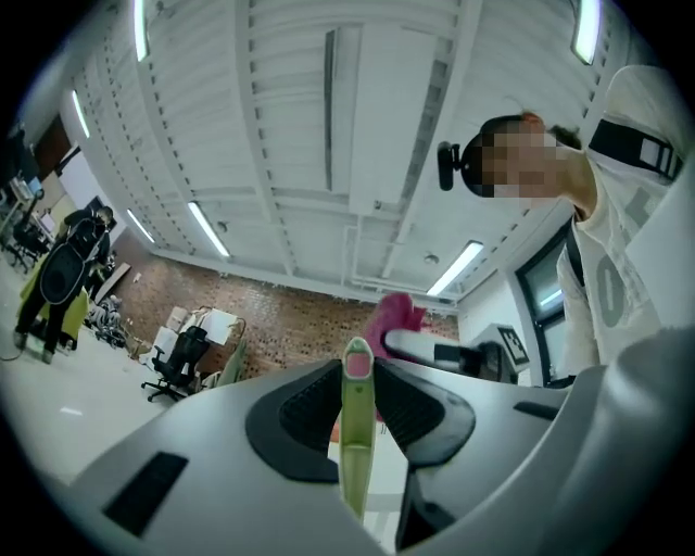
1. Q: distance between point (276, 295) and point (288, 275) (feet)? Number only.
1.6
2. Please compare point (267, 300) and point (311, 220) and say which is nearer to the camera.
point (311, 220)
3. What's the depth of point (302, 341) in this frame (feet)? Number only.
8.3
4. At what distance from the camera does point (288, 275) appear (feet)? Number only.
10.5
